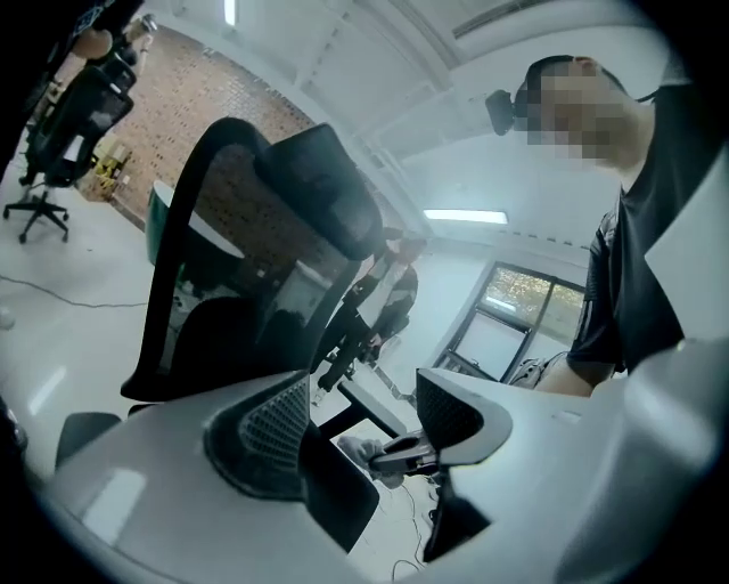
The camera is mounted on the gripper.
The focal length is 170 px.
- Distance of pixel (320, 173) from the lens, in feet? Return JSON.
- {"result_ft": 1.0}
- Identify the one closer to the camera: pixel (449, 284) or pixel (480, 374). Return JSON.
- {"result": "pixel (480, 374)"}
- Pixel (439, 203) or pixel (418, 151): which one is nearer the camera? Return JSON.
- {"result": "pixel (418, 151)"}
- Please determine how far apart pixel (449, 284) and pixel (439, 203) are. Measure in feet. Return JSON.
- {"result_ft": 4.3}
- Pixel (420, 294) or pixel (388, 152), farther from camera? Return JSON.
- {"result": "pixel (420, 294)"}
